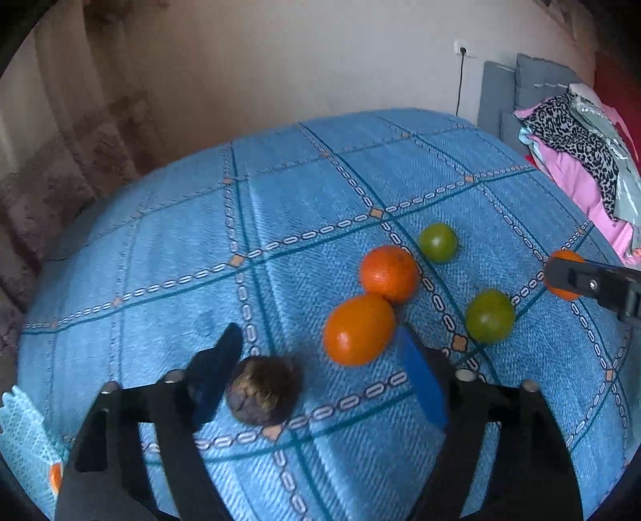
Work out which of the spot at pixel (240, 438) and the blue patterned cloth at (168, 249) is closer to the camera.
the spot at pixel (240, 438)

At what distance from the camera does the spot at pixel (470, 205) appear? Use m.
about 0.20 m

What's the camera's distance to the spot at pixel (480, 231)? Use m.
about 0.18 m

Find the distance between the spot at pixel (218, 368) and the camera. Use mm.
about 89 mm

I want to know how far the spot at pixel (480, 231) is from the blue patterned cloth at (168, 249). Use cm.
about 29 cm

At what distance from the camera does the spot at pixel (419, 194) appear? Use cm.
about 22 cm

